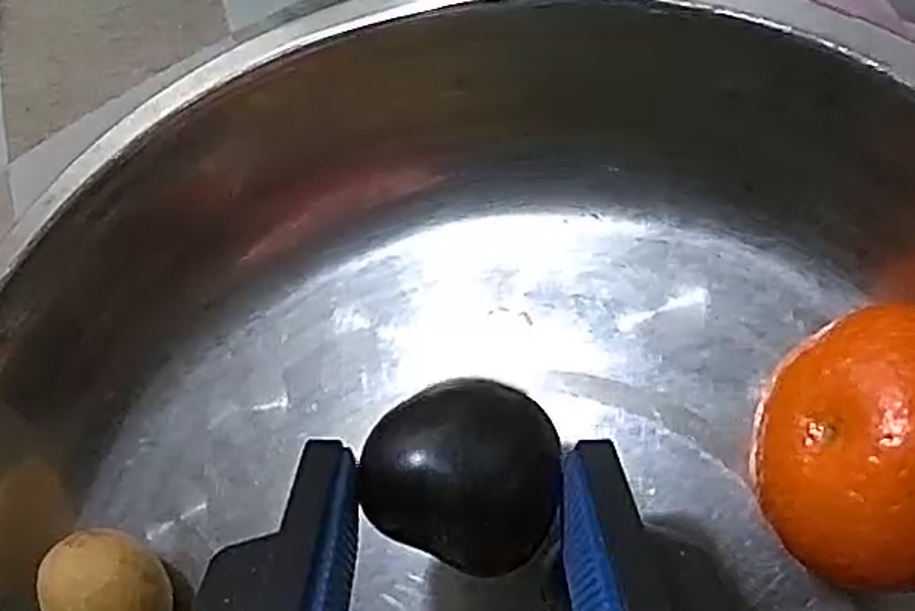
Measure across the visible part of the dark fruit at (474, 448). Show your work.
Real size ≈ 2.5 cm
Edge pixels: (428, 552), (504, 384)
Size in pixels = sqrt((504 - 428)^2 + (552 - 384)^2) = 184 px
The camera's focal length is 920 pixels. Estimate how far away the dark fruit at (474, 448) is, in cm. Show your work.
Depth = focal length * real size / size in pixels = 920 * 2.5 / 184 = 12.5 cm
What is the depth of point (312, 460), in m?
0.12
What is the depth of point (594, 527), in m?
0.10
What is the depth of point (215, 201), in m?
0.17
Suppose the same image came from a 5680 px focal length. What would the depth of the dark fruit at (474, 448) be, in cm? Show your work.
Depth = focal length * real size / size in pixels = 5680 * 2.5 / 184 = 77.2 cm
